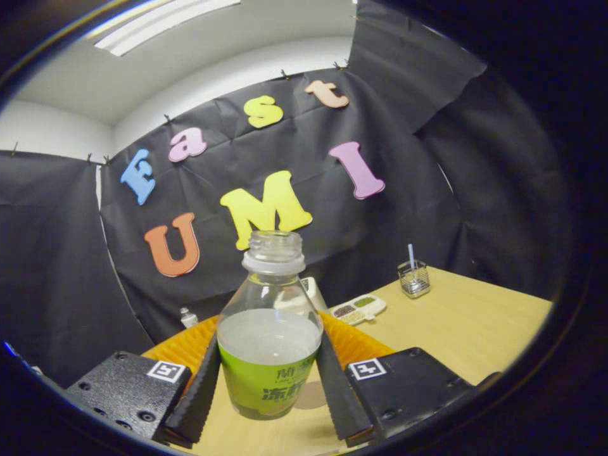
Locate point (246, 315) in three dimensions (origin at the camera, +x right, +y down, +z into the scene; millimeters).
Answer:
(-29, 54, 97)

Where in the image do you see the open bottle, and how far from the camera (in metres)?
(269, 330), 0.092 metres

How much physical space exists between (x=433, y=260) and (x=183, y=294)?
1170 millimetres

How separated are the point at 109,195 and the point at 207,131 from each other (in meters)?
0.731

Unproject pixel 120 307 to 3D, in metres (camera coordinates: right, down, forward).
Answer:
(-0.879, 0.457, 0.609)

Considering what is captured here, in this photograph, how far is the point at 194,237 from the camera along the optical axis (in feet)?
2.651

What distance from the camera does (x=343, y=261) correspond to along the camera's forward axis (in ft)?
2.628

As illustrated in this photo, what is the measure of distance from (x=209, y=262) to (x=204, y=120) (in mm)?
872

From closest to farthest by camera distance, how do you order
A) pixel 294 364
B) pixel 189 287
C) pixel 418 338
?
1. pixel 294 364
2. pixel 418 338
3. pixel 189 287

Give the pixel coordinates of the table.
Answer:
(467, 330)

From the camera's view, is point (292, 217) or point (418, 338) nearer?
point (418, 338)

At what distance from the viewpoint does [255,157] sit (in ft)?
2.792

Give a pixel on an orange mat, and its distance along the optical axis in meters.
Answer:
(189,348), 0.079 meters

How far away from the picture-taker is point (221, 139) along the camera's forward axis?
0.858m

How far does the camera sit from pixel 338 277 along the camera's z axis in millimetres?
794

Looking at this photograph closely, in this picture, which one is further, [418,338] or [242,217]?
[242,217]

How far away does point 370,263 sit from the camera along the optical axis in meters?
0.803

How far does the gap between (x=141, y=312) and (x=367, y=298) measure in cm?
105.8

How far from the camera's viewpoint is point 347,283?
0.793 m

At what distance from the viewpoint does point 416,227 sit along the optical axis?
821 mm
